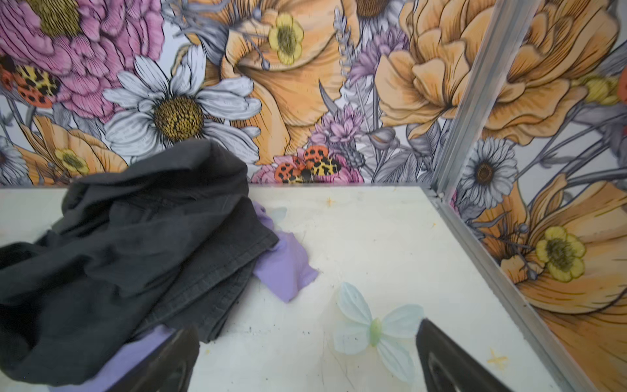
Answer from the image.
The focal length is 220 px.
### how far between the surface at x=113, y=170 and the surface at x=464, y=109
No need to be exact. Reply in plain English.
The surface at x=113, y=170 and the surface at x=464, y=109 are 76 cm apart.

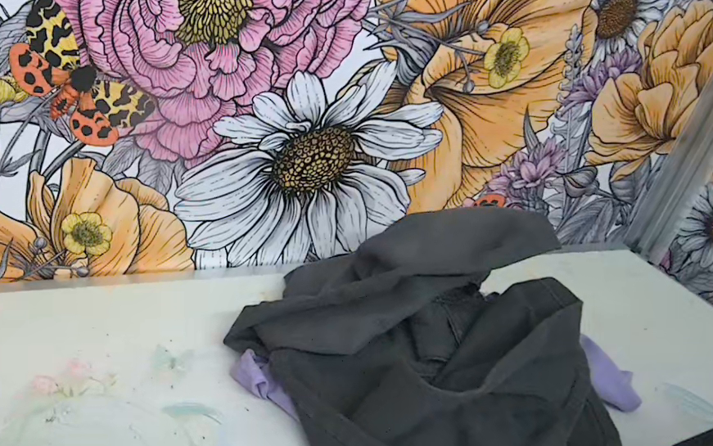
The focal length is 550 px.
### how far between the surface at x=526, y=4 and the surface at x=390, y=29
No need to be exact. Reply in plain English.
The surface at x=526, y=4 and the surface at x=390, y=29 are 17 cm apart.

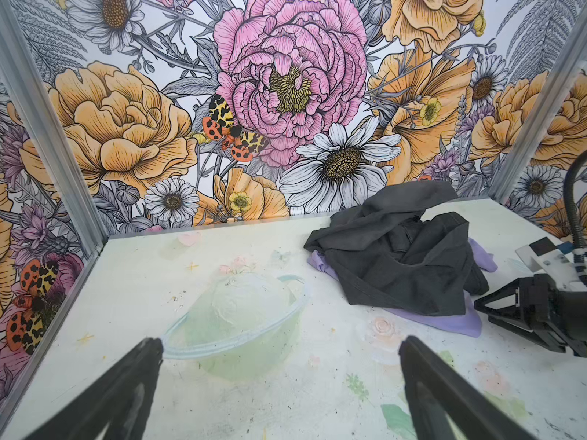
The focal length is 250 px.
### how far between the surface at x=451, y=226 and the surface at x=103, y=220
No need to be exact. Reply in plain English.
The surface at x=451, y=226 and the surface at x=103, y=220 are 79 cm apart.

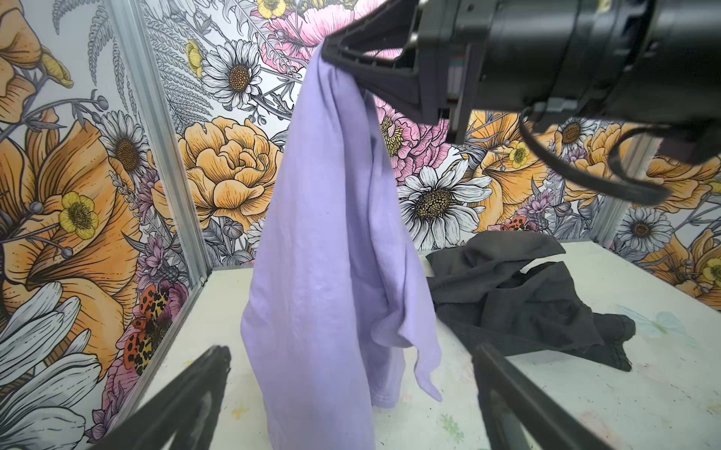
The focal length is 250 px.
### how far between the surface at x=468, y=139 and the surface at x=226, y=410
No need to be exact. Reply in plain English.
The surface at x=468, y=139 and the surface at x=226, y=410 are 71 cm apart.

